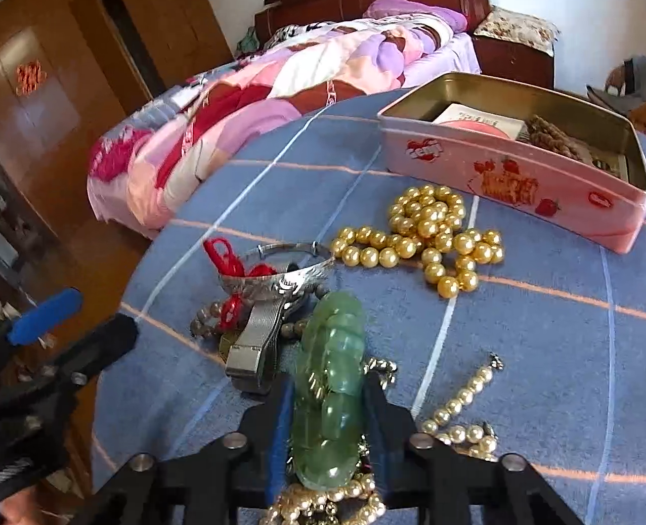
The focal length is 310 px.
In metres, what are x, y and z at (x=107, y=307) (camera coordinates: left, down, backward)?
(1.105, 0.196, -1.304)

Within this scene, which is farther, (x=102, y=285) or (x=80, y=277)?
(x=80, y=277)

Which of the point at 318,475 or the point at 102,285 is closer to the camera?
the point at 318,475

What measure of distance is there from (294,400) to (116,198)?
1440 millimetres

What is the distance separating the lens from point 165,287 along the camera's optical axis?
0.20 m

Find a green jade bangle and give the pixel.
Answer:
[334, 347]

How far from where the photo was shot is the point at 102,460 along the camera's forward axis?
116 millimetres

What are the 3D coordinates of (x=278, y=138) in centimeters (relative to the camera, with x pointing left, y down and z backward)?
(4.6, -13.4, -31.2)

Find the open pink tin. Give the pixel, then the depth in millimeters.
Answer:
[499,180], 170 millimeters

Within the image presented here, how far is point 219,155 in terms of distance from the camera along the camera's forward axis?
0.60 metres

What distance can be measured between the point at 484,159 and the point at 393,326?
120 millimetres

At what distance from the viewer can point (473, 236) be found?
0.16m

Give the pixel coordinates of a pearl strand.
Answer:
(321, 524)

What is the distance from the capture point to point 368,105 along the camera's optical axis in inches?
12.60

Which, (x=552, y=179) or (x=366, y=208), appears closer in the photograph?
(x=552, y=179)

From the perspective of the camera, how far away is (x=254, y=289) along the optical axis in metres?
0.15

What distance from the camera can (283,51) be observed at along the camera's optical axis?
98.4 centimetres

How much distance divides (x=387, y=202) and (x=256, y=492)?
188 millimetres

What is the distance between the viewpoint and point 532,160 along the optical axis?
0.14 metres

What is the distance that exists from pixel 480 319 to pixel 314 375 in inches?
3.28

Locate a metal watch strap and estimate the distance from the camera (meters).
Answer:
[253, 342], 0.136 meters
